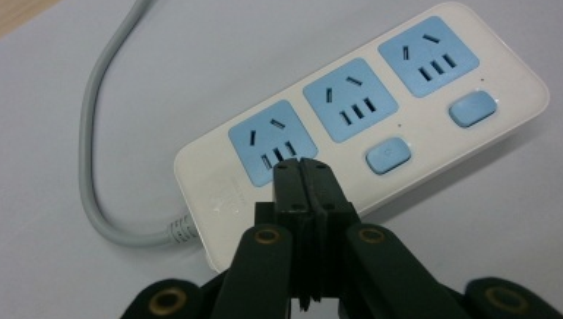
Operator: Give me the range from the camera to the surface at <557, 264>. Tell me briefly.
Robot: Relative to the camera, the surface at <557, 264> sits at a depth of 14.7 centimeters.
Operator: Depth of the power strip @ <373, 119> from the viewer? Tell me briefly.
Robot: Along the camera's viewing axis, the power strip @ <373, 119> is 14.8 centimeters out.
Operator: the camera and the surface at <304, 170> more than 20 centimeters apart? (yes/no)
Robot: no
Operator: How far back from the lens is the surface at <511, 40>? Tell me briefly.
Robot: The surface at <511, 40> appears at a camera distance of 18.3 centimeters.
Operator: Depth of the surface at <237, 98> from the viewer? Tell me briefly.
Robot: The range from the camera to the surface at <237, 98> is 19.9 centimeters.
